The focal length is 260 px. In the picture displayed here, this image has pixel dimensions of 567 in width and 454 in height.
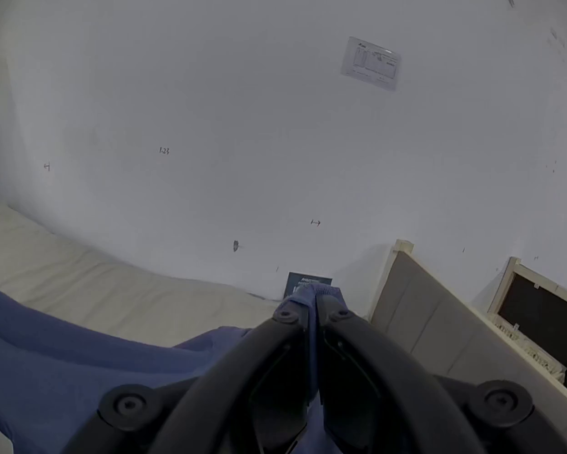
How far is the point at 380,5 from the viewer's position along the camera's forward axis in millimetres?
702

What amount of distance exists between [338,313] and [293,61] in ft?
3.031

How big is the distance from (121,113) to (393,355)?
3.638 ft

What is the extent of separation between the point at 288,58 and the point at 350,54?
0.234 m

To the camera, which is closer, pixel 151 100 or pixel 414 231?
pixel 151 100

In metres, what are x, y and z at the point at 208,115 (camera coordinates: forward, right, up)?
(0.839, -0.278, 0.383)

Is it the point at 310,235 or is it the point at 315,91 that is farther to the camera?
the point at 310,235

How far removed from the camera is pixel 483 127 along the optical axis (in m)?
0.854

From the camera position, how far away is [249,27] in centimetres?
74.0

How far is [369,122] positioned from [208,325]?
888 mm

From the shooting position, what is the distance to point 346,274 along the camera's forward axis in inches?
40.61

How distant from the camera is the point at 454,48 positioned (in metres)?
0.748

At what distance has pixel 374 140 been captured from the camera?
87.5cm

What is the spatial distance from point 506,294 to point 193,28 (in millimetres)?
2031

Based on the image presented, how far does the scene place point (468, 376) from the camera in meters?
0.411

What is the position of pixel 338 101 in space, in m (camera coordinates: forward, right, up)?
(0.831, 0.193, 0.447)

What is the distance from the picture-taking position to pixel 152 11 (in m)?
0.696

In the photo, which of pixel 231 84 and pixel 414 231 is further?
pixel 414 231

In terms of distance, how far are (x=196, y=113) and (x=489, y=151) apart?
1266 mm

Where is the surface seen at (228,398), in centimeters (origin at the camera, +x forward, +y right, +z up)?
(5.4, -1.4, -4.2)

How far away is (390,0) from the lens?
27.24 inches
